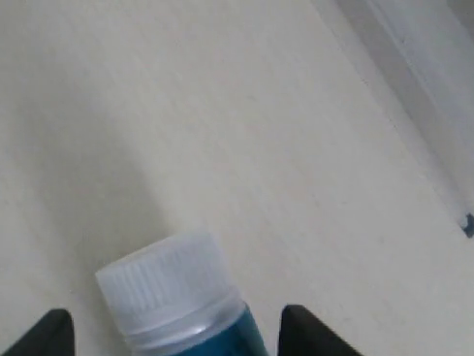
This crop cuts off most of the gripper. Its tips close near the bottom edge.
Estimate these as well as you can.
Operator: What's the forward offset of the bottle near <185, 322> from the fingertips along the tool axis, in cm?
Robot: 0.7 cm.
